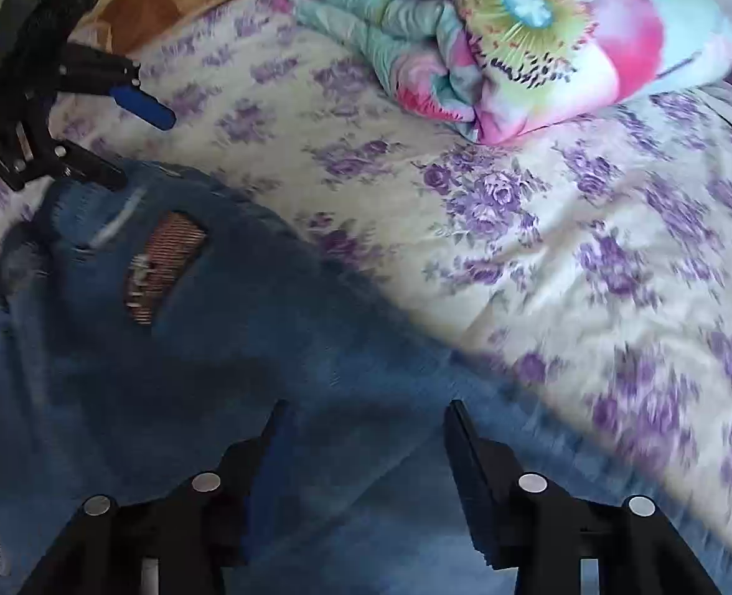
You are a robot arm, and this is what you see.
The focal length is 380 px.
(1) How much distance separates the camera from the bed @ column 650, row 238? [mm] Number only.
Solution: 193
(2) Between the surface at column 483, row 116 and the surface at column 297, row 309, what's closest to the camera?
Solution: surface at column 297, row 309
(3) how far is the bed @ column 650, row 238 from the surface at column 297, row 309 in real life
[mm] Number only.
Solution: 220
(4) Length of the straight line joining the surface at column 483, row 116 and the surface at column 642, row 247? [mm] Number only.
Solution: 132
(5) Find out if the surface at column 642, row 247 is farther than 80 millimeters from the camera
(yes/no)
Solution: Yes
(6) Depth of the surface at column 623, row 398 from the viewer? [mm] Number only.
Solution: 160
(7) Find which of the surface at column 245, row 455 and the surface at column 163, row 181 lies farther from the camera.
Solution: surface at column 163, row 181
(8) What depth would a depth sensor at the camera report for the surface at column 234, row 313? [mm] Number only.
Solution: 184
